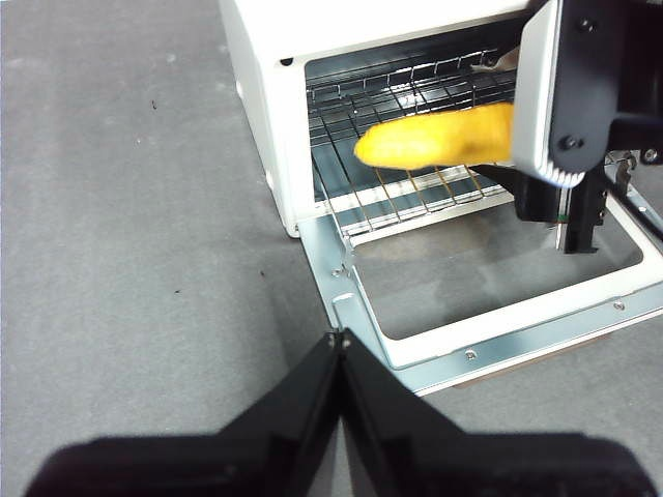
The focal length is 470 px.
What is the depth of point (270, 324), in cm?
38.3
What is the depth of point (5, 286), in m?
0.402
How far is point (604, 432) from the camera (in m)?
0.336
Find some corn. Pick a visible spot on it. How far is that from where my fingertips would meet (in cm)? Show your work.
Where the fingertips would meet: at (342, 362), depth ≈ 12.3 cm
Corn: at (472, 135), depth ≈ 26.4 cm
Forward = object depth − fingertip depth = 26.4 − 12.3 = 14.1 cm
Right of the fingertips ≈ 7.4 cm
Down from the fingertips ≈ -9.4 cm
Straight-line distance = √(forward² + right² + down²) = √(14.1² + 7.4² + (-9.4)²) = 18.5 cm
